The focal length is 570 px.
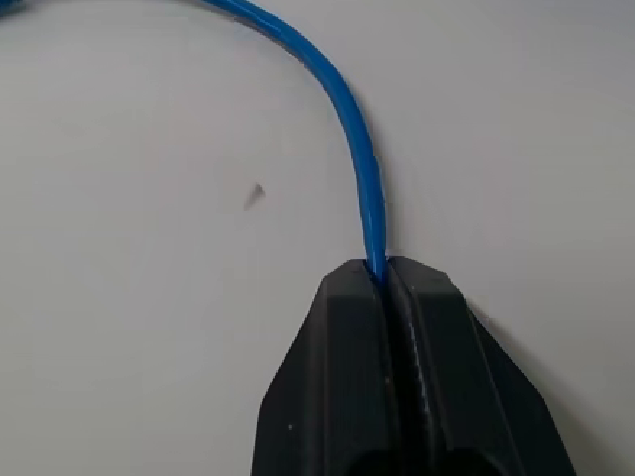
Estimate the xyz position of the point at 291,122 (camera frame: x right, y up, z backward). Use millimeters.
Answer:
(-5, 24, -120)

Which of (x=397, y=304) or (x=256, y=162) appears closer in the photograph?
(x=397, y=304)

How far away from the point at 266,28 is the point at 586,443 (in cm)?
10.4

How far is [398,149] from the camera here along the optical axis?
0.368 ft

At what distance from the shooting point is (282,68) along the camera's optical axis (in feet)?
0.416

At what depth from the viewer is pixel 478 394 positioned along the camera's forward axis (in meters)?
0.064

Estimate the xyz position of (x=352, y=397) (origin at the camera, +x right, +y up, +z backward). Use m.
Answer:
(0.004, -0.018, -0.063)

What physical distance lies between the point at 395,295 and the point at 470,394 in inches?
0.87

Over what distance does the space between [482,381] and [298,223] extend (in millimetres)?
53

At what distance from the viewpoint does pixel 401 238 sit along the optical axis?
0.104 meters

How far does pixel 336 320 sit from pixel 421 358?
0.012m

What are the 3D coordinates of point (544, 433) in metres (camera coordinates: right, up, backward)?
(0.025, -0.021, -0.062)

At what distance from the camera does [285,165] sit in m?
0.115

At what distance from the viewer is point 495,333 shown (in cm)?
9.3

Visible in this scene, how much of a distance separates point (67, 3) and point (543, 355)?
154mm

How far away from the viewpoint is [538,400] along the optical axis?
66mm

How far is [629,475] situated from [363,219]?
57 mm

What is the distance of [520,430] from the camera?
6.2 centimetres

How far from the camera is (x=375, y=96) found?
0.119 metres
